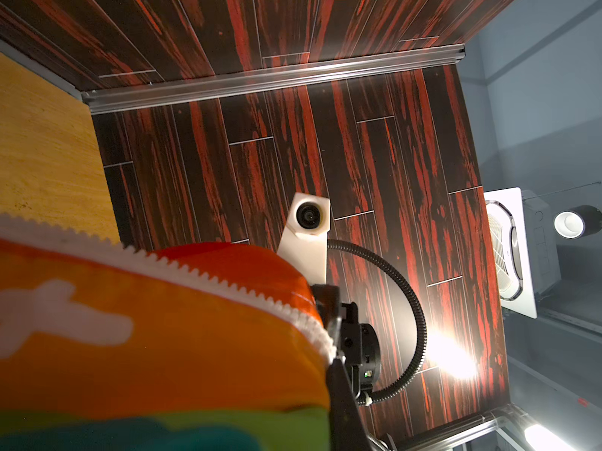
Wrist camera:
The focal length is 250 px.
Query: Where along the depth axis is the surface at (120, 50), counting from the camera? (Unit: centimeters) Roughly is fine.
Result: 50 centimeters.
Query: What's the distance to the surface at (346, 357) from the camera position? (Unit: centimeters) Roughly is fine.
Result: 18 centimeters.
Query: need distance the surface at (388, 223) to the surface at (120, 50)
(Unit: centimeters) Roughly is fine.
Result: 66 centimeters.
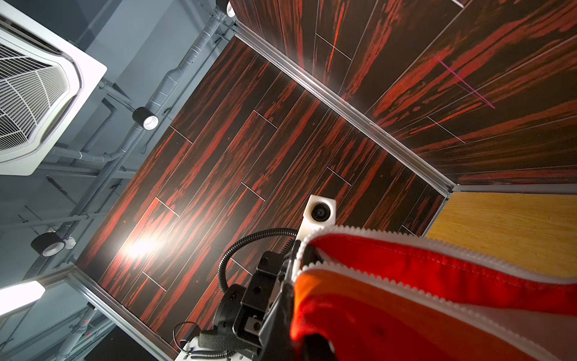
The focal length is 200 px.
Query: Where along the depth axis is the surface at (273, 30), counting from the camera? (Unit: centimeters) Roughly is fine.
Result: 64 centimeters.
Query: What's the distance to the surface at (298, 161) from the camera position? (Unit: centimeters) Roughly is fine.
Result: 75 centimeters.
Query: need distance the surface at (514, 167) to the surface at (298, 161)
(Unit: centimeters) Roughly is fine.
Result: 57 centimeters.
